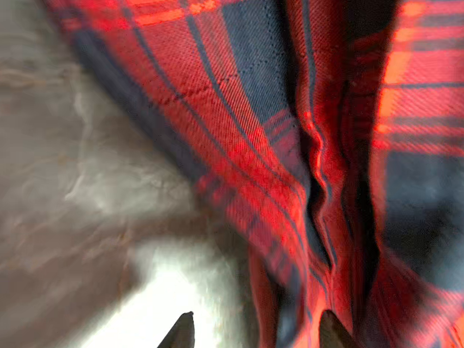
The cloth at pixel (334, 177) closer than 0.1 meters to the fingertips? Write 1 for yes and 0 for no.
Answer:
1
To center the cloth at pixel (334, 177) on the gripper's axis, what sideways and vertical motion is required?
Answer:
0.045 meters right, then 0.028 meters up
